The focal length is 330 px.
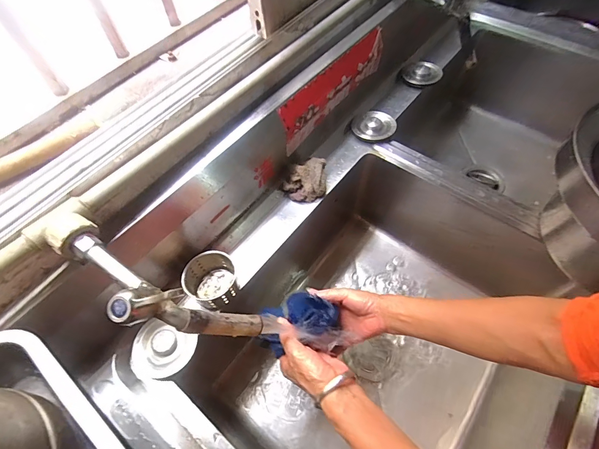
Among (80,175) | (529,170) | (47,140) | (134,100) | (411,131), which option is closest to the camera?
(80,175)

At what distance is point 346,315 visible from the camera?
1.768ft

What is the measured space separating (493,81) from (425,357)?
78.3 cm

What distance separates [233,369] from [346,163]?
443 millimetres

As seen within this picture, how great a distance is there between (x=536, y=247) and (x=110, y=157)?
0.632m

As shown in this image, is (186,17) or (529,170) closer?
(186,17)

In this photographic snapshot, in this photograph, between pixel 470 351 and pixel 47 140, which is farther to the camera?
pixel 47 140

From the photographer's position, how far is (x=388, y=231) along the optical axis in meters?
0.788

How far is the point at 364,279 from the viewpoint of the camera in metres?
0.732

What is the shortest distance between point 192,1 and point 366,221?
61.0cm

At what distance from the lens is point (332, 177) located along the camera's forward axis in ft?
1.960

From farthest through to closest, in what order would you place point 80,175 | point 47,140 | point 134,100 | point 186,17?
point 186,17 > point 134,100 > point 47,140 > point 80,175

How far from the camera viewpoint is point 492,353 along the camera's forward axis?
15.08 inches

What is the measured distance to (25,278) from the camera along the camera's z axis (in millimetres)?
355

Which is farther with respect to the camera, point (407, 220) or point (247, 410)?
point (407, 220)

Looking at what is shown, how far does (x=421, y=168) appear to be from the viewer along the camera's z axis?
1.988 feet

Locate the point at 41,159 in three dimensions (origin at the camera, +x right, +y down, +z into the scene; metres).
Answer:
(-0.355, -0.089, 0.456)

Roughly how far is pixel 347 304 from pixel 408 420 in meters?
0.299

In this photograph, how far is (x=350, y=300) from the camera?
50.0 centimetres

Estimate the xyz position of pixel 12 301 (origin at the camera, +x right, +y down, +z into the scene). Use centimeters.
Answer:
(-30.5, 8.2, 35.3)

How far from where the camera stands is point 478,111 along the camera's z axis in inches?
39.53

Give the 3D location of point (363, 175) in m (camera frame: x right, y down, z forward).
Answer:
(0.148, -0.114, 0.773)

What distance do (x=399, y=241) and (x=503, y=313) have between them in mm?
396
